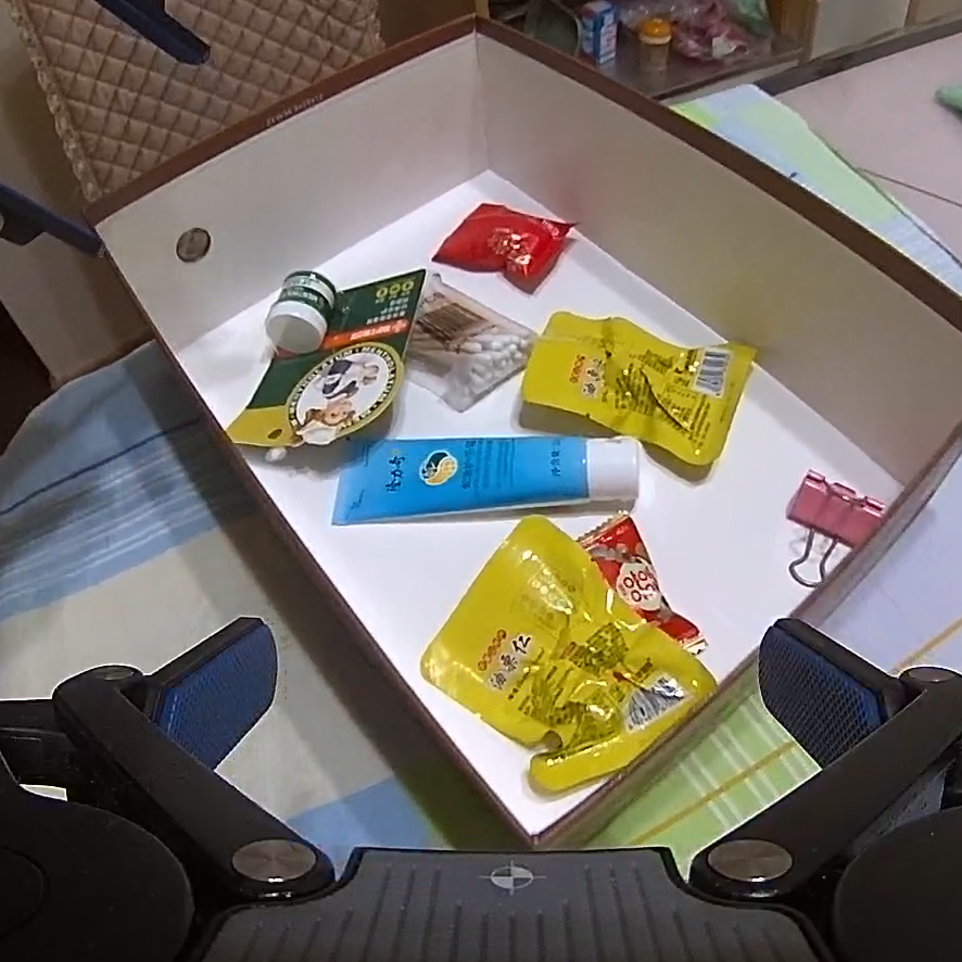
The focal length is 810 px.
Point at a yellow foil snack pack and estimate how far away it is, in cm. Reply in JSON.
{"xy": [638, 381], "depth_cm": 38.7}
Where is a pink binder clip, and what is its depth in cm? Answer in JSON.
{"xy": [833, 511], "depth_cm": 34.3}
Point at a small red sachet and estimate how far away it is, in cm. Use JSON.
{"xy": [638, 582], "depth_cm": 32.8}
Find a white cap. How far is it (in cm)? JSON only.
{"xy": [615, 470], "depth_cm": 35.1}
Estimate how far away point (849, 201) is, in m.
0.49
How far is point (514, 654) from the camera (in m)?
0.32
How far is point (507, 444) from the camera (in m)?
0.37
